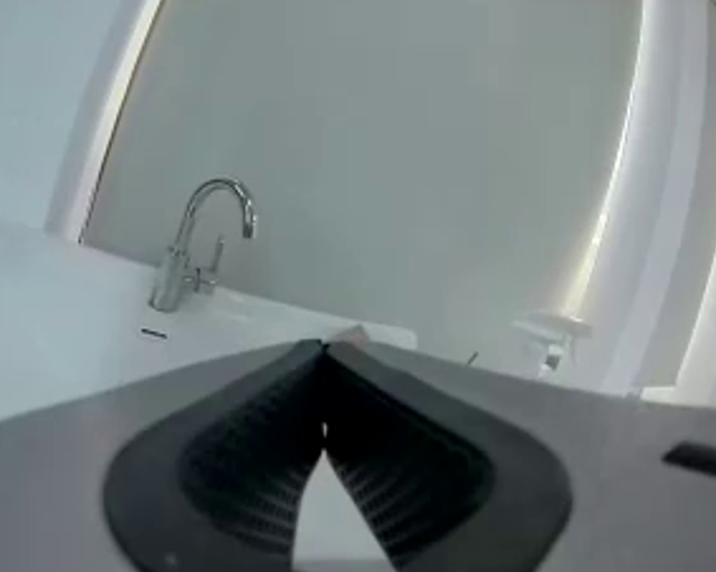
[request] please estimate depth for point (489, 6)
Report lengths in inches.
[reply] 35.1 in
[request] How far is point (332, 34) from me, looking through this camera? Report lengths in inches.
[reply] 30.8 in
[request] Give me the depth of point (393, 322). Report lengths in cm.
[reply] 110.9 cm
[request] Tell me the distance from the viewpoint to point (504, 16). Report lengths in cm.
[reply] 91.6 cm
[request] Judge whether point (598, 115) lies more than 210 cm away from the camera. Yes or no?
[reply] no
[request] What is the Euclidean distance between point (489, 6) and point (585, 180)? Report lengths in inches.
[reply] 27.1 in
